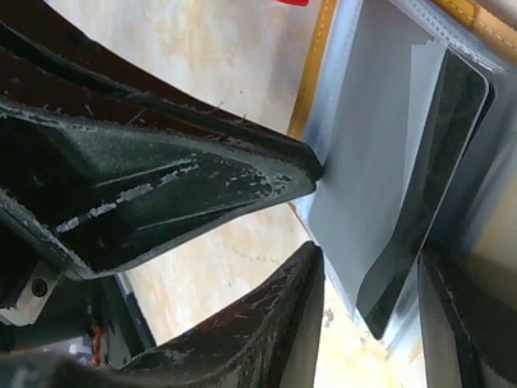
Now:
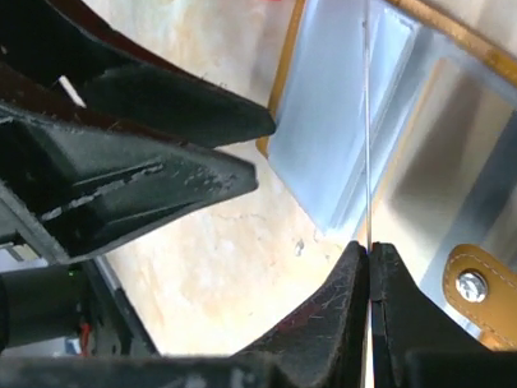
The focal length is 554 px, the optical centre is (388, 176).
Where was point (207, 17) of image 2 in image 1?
[220, 2]
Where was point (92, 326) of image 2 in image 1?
[104, 330]
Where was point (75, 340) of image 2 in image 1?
[89, 342]
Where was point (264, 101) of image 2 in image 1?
[285, 123]
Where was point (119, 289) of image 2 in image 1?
[131, 294]
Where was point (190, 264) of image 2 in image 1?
[201, 293]
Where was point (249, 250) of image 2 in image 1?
hidden
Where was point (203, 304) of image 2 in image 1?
hidden
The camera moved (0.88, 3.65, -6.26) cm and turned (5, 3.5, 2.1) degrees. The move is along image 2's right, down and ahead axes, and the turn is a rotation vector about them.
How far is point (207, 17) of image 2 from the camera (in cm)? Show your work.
In image 1: (220, 2)
Lens distortion: small
Corrected for the turn = (220, 2) rotated by (-5, -3.5, -2.1) degrees = (181, 58)
Parallax in y = 58 - 17 = 41 px
Pixels from centre = 58 - 176 = -118 px
Depth = (focal length × move down - pixels from centre × move ahead) / parallax = (554 × 3.65 - (-118) × (-6.26)) / 41 = (2022.1 - 738.68) / 41 = 1283.42 / 41 = 31.3 cm
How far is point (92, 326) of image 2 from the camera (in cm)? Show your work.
In image 1: (104, 330)
Lens distortion: small
Corrected for the turn = (104, 330) rotated by (-5, -3.5, -2.1) degrees = (58, 402)
Parallax in y = 402 - 326 = 76 px
Pixels from centre = 402 - 176 = 226 px
Depth = (focal length × move down - pixels from centre × move ahead) / parallax = (554 × 3.65 - 226 × (-6.26)) / 76 = (2022.1 - (-1414.76)) / 76 = 3436.86 / 76 = 45.2 cm
